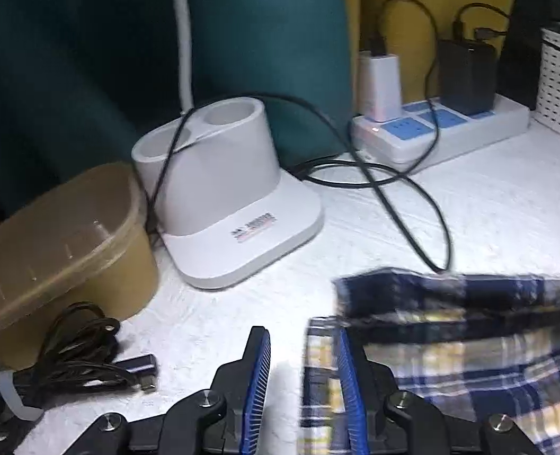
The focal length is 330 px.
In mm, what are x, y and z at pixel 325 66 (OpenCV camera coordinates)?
(28, -106, 194)

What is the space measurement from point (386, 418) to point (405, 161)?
0.641ft

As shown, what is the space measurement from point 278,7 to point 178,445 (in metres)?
0.196

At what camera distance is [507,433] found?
0.054 meters

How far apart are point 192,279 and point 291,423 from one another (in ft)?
0.324

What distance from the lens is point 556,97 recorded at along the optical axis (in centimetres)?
22.9

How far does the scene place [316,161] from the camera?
0.838ft

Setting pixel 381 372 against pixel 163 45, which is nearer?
pixel 381 372

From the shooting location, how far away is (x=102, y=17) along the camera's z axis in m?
0.147

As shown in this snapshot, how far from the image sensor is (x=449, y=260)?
0.544 ft

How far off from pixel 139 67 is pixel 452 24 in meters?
0.247

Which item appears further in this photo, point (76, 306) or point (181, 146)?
point (181, 146)

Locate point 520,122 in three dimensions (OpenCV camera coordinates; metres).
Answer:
(0.234, -0.111, 0.247)

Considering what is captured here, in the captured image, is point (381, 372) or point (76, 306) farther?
point (76, 306)

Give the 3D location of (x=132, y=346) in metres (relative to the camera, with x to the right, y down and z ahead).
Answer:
(-0.084, 0.064, 0.160)

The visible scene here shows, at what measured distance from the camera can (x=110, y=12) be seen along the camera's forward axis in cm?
14.6

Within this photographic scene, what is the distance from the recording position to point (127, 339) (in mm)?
165

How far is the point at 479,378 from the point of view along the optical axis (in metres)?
0.107

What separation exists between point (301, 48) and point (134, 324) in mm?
192

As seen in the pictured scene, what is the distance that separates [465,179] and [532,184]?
61mm

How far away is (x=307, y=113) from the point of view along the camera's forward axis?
0.731ft

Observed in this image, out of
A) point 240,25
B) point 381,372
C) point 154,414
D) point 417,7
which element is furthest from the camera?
point 417,7

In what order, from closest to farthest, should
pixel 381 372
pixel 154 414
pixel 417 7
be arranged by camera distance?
1. pixel 381 372
2. pixel 154 414
3. pixel 417 7
